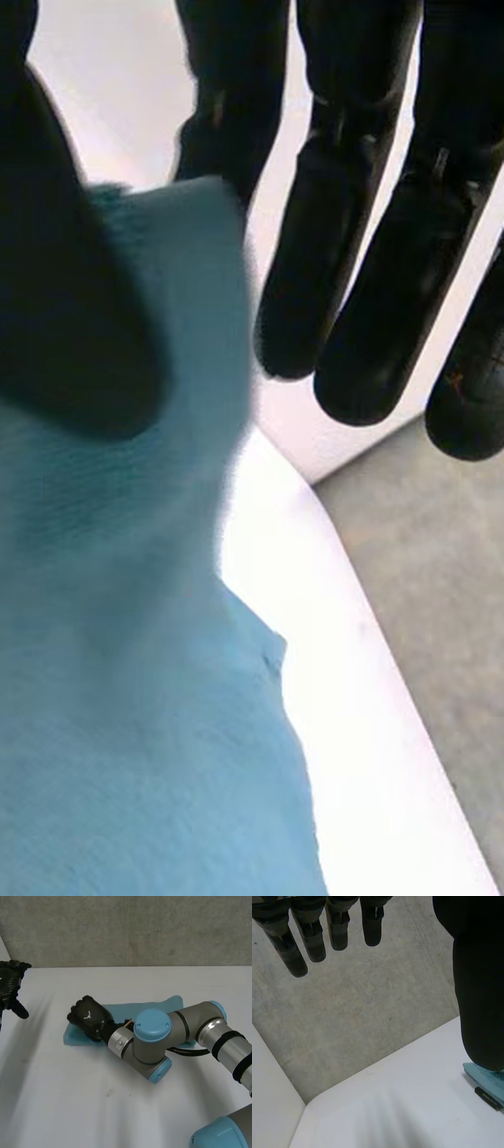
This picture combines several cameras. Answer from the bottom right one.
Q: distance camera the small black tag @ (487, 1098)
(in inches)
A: About 11.2 inches.
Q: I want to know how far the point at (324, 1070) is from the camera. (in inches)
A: About 25.1 inches.
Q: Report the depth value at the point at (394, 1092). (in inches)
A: About 17.5 inches.
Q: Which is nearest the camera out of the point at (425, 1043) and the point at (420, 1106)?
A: The point at (420, 1106).
